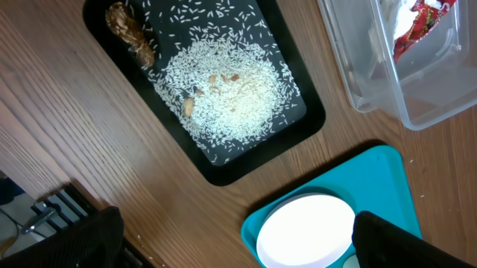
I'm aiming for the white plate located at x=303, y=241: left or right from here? right
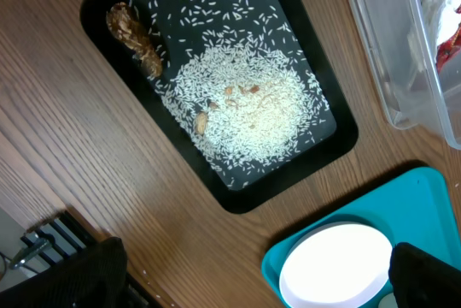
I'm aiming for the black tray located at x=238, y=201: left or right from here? left
